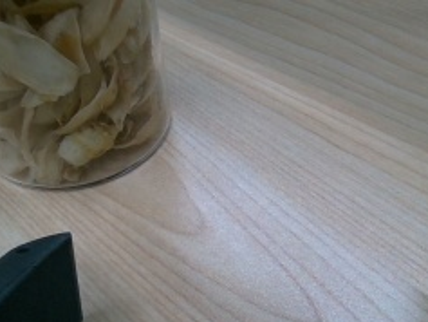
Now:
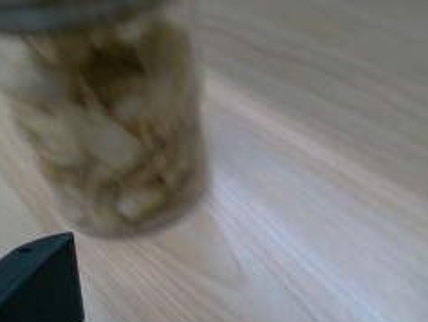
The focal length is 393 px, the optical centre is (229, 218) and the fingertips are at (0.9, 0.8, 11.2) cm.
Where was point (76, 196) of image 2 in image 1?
[12, 142]
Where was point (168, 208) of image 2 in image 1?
[119, 155]
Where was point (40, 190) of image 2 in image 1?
out of view
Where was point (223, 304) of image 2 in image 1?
[182, 257]
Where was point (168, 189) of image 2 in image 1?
[117, 130]
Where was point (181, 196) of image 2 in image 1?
[133, 141]
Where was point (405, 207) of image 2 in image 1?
[385, 150]
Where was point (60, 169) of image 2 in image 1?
out of view
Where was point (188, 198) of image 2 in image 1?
[142, 143]
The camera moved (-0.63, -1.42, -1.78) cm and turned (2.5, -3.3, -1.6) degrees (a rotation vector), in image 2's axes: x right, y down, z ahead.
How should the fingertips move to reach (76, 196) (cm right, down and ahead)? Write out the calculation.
Same point in image 1: (12, 142)
Lens distortion: small
Without the rotation = (12, 142) rotated by (-2.5, 3.3, 1.6) degrees = (44, 156)
Parallax in y = 156 − 196 = -40 px
Pixels from centre = 156 − 218 = -62 px
Depth = (focal length × move down − pixels from centre × move ahead) ÷ parallax = (393 × (-1.42) − (-62) × (-1.78)) ÷ (-40) = (-558.06 − 110.36) ÷ (-40) = -668.42 ÷ (-40) = 16.7 cm
Right of the camera = (x − centre x) × depth ÷ focal length = (76 − 229) × 16.7 ÷ 393 = -6.5 cm
Down from the camera = (y − centre y) × depth ÷ focal length = (196 − 218) × 16.7 ÷ 393 = -0.9 cm
Offset = (right, down, depth) − fingertips = (-6.5, -0.9, 16.7) − (0.9, 0.8, 11.2) = (-7.4, -1.7, 5.5) cm
Between the fingers? no
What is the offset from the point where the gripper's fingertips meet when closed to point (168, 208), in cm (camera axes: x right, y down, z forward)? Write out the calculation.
Same point in image 1: (119, 155)
Lens distortion: small
Without the rotation = (119, 155) rotated by (-2.5, 3.3, 1.6) degrees = (145, 171)
Parallax in y = 171 − 208 = -37 px
Pixels from centre = 171 − 218 = -47 px
Depth = (focal length × move down − pixels from centre × move ahead) ÷ parallax = (393 × (-1.42) − (-47) × (-1.78)) ÷ (-37) = (-558.06 − 83.66) ÷ (-37) = -641.72 ÷ (-37) = 17.3 cm
Right of the camera = (x − centre x) × depth ÷ focal length = (168 − 229) × 17.3 ÷ 393 = -2.7 cm
Down from the camera = (y − centre y) × depth ÷ focal length = (208 − 218) × 17.3 ÷ 393 = -0.4 cm
Offset = (right, down, depth) − fingertips = (-2.7, -0.4, 17.3) − (0.9, 0.8, 11.2) = (-3.6, -1.2, 6.1) cm
Between the fingers? no
